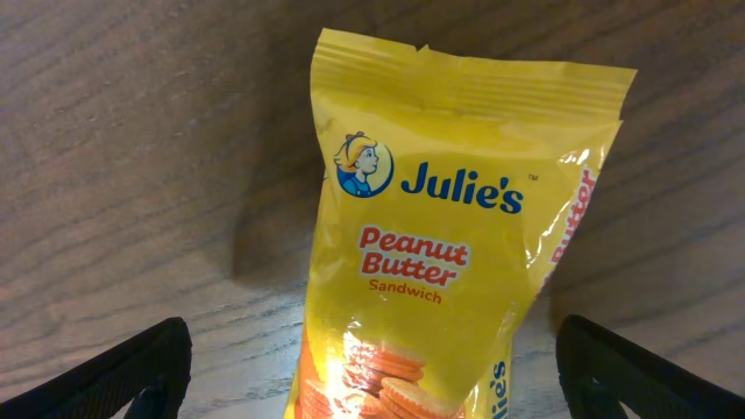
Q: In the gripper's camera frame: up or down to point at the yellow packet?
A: Up
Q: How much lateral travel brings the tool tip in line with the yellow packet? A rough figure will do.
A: Right: 0.02 m
